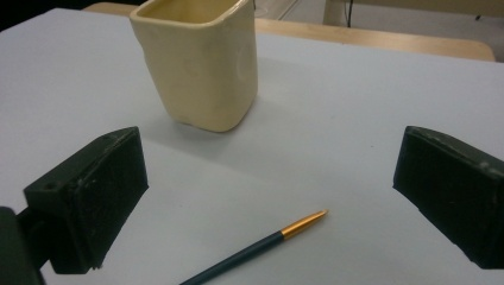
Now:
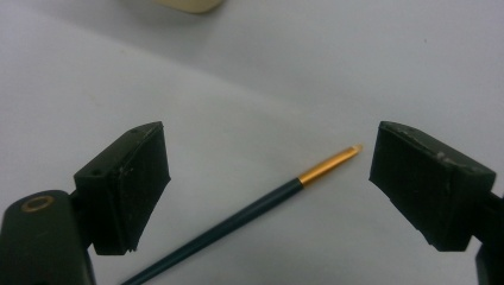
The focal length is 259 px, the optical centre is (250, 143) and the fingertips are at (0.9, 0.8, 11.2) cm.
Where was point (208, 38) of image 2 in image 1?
[227, 145]
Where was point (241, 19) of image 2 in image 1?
[255, 132]
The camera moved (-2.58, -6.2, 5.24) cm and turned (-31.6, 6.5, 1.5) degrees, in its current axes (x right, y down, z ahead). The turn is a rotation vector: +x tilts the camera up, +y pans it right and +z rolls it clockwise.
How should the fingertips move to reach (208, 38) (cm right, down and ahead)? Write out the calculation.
Match in image 1: (227, 145)
Lens distortion: small
Without the rotation = (227, 145) rotated by (31.6, -6.5, -1.5) degrees = (188, -14)
Parallax in y = -14 − 38 = -52 px
Pixels from centre = -14 − 143 = -157 px
Depth = (focal length × move down − pixels from centre × move ahead) ÷ parallax = (259 × (-6.2) − (-157) × 5.24) ÷ (-52) = (-1605.8 − (-822.68)) ÷ (-52) = -783.12 ÷ (-52) = 15.1 cm
Right of the camera = (x − centre x) × depth ÷ focal length = (208 − 250) × 15.1 ÷ 259 = -2.4 cm
Down from the camera = (y − centre y) × depth ÷ focal length = (38 − 143) × 15.1 ÷ 259 = -6.1 cm
Offset = (right, down, depth) − fingertips = (-2.4, -6.1, 15.1) − (0.9, 0.8, 11.2) = (-3.3, -6.9, 3.9) cm
Would the fingertips close on that exact spot? no
